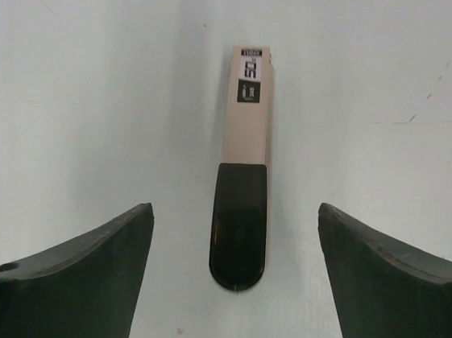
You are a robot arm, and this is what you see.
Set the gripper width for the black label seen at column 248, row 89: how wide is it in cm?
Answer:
1.3 cm
